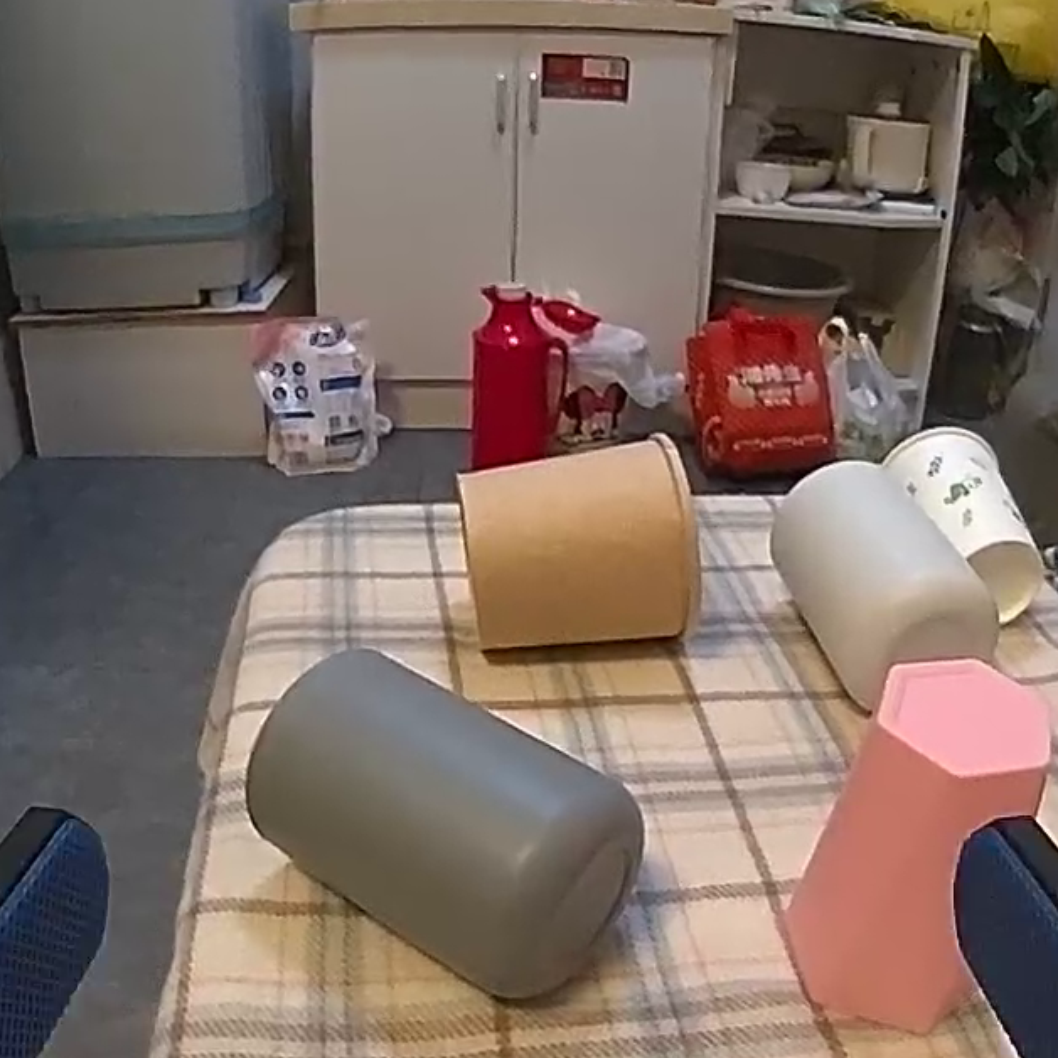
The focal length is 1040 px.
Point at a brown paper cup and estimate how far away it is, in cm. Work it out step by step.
Location: (580, 545)
Endpoints: (468, 565), (698, 532)
Size in pixels = sqrt((698 - 468)^2 + (565 - 532)^2) = 232 px
Physical size ≈ 9.0 cm
Depth = focal length * physical size / size in pixels = 1040 * 9.0 / 232 = 40.3 cm
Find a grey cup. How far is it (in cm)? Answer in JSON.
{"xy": [450, 824], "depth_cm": 26.5}
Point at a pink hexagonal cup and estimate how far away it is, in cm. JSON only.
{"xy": [910, 829], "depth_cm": 24.5}
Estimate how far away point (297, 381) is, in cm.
174.4
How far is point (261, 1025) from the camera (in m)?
0.266
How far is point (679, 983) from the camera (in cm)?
28.6
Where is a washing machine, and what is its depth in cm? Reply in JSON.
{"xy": [135, 80], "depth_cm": 153.4}
